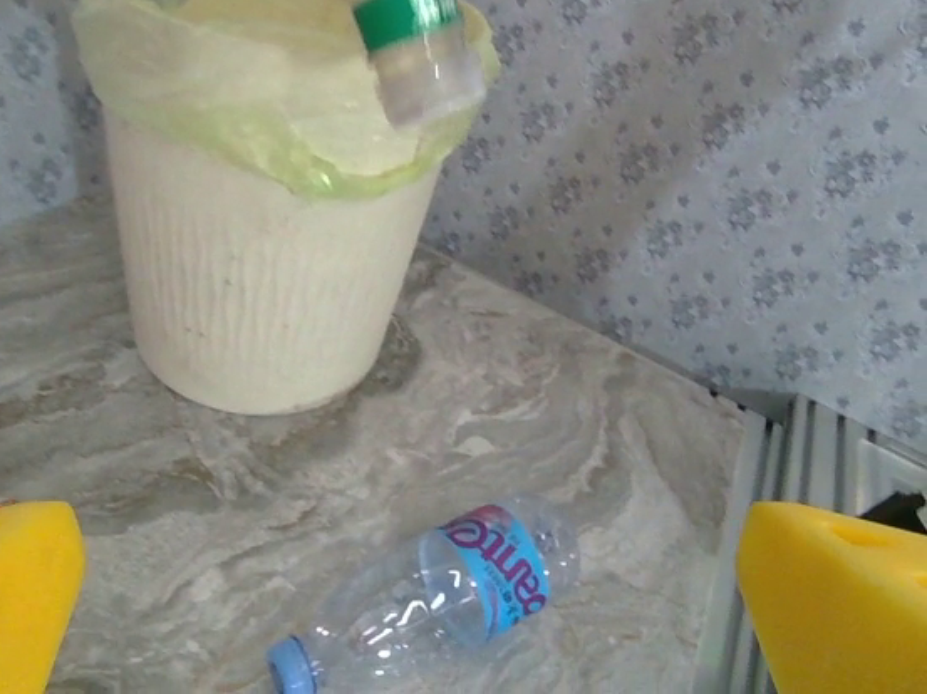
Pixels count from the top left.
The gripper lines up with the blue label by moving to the right.
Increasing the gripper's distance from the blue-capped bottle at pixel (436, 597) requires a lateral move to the left.
